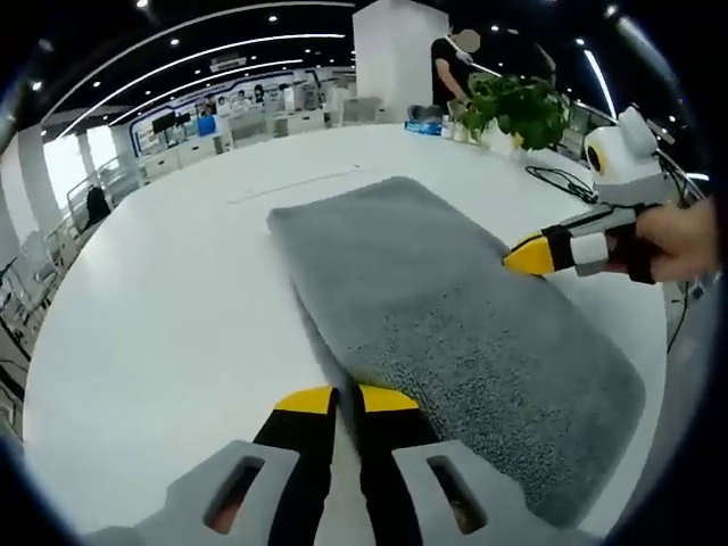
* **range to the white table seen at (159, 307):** 173 mm
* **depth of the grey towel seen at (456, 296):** 150 mm
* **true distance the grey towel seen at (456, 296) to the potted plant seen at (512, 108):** 658 mm
